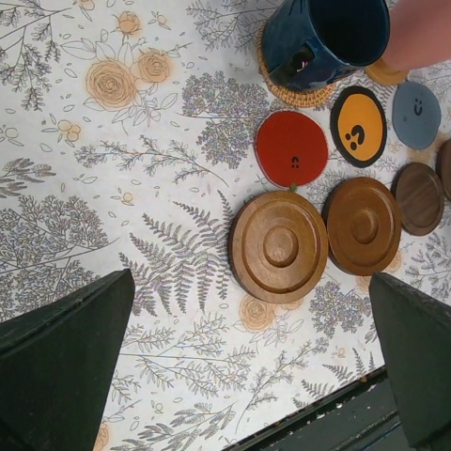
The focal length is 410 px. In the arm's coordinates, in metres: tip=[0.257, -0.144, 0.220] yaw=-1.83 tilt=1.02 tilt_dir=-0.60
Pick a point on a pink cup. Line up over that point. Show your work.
Pink cup: at (440, 28)
Going straight down, the gripper lands at: (130, 266)
Gap right in the image: about 0.253 m
Gap up in the image: about 0.220 m
Image right, in the arm's axes = (cos(yaw), sin(yaw)) = (cos(-1.83), sin(-1.83)) = (-0.256, -0.967)
Image up, in the arm's axes = (-sin(yaw), cos(yaw)) = (0.967, -0.256)
Move = gap right * image right + gap up * image up = 0.253 * (-0.256, -0.967) + 0.220 * (0.967, -0.256) = (0.148, -0.301) m
Target = tip + move = (0.257, -0.144) + (0.148, -0.301) = (0.405, -0.445) m
Distance to move = sqrt(0.148^2 + (-0.301)^2) = 0.335 m
Already lined up (within 0.02 m)? 0.335 >= 0.02, so no
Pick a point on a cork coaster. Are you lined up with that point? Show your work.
Cork coaster: at (310, 99)
Going straight down, the gripper lands at: (130, 266)
Gap right in the image: about 0.176 m
Gap up in the image: about 0.171 m
Image right, in the arm's axes = (cos(yaw), sin(yaw)) = (cos(-1.83), sin(-1.83)) = (-0.256, -0.967)
Image up, in the arm's axes = (-sin(yaw), cos(yaw)) = (0.967, -0.256)
Move = gap right * image right + gap up * image up = 0.176 * (-0.256, -0.967) + 0.171 * (0.967, -0.256) = (0.120, -0.214) m
Target = tip + move = (0.257, -0.144) + (0.120, -0.214) = (0.377, -0.358) m
Distance to move = sqrt(0.120^2 + (-0.214)^2) = 0.245 m
Lined up (within 0.02 m)? 0.245 >= 0.02, so no
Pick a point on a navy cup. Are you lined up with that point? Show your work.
Navy cup: at (346, 23)
Going straight down, the gripper lands at: (130, 266)
Gap right in the image: about 0.183 m
Gap up in the image: about 0.231 m
Image right, in the arm's axes = (cos(yaw), sin(yaw)) = (cos(-1.83), sin(-1.83)) = (-0.256, -0.967)
Image up, in the arm's axes = (-sin(yaw), cos(yaw)) = (0.967, -0.256)
Move = gap right * image right + gap up * image up = 0.183 * (-0.256, -0.967) + 0.231 * (0.967, -0.256) = (0.177, -0.236) m
Target = tip + move = (0.257, -0.144) + (0.177, -0.236) = (0.434, -0.380) m
Distance to move = sqrt(0.177^2 + (-0.236)^2) = 0.295 m
Lined up (within 0.02 m)? 0.295 >= 0.02, so no
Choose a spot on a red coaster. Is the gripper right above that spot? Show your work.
Red coaster: at (290, 138)
Going straight down, the gripper lands at: (130, 266)
Gap right in the image: about 0.154 m
Gap up in the image: about 0.128 m
Image right, in the arm's axes = (cos(yaw), sin(yaw)) = (cos(-1.83), sin(-1.83)) = (-0.256, -0.967)
Image up, in the arm's axes = (-sin(yaw), cos(yaw)) = (0.967, -0.256)
Move = gap right * image right + gap up * image up = 0.154 * (-0.256, -0.967) + 0.128 * (0.967, -0.256) = (0.084, -0.182) m
Target = tip + move = (0.257, -0.144) + (0.084, -0.182) = (0.341, -0.326) m
Distance to move = sqrt(0.084^2 + (-0.182)^2) = 0.200 m
Lined up (within 0.02 m)? 0.200 >= 0.02, so no
